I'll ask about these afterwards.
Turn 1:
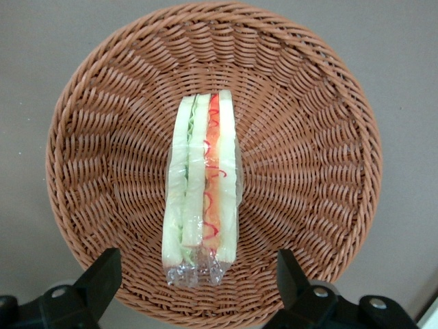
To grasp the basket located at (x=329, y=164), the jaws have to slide right.
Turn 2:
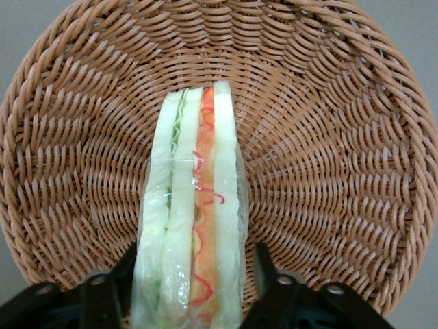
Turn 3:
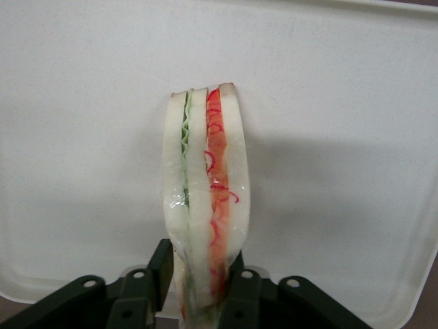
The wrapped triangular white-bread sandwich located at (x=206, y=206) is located 4cm from the end effector's fingertips.
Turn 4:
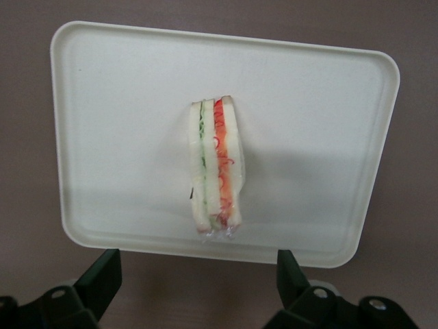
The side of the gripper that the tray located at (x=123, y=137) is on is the left.
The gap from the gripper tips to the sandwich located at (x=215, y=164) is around 11cm.
